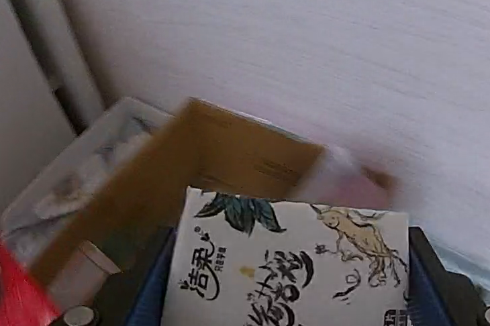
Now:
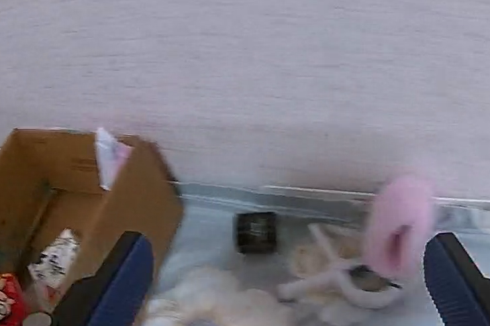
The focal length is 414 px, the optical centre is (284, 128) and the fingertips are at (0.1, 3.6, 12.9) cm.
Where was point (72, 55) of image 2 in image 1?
[326, 46]
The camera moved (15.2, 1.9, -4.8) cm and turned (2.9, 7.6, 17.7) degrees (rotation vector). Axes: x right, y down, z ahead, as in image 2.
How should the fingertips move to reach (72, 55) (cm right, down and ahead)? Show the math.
Same point in image 1: (326, 46)
Lens distortion: too large to triangulate
Estimated depth ≈ 28.1 cm
Right of the camera ≈ -16.0 cm
Down from the camera ≈ -5.6 cm
From the fingertips = (right, down, depth) − fingertips = (-16.0, -5.6, 28.1) − (0.1, 3.6, 12.9) = (-16.1, -9.2, 15.2) cm
Between the fingers? no
